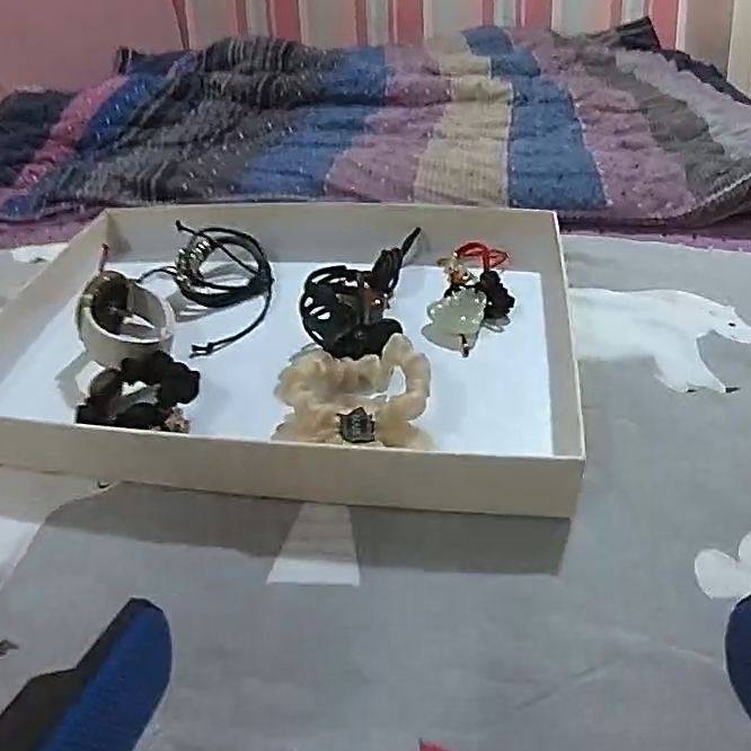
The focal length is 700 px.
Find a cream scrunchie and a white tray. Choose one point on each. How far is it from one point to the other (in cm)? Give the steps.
Cream scrunchie: at (319, 387), depth ≈ 31.5 cm
White tray: at (501, 417), depth ≈ 33.2 cm
Offset in the image plane ≈ 8.6 cm
Depth offset = 33.2 − 31.5 = 1.7 cm
Total distance = √(offset in the image plane² + depth offset²) = √(8.6² + 1.7²) = 8.8 cm
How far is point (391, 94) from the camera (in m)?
1.596
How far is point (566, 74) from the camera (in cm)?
186.3
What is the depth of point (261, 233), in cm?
45.8
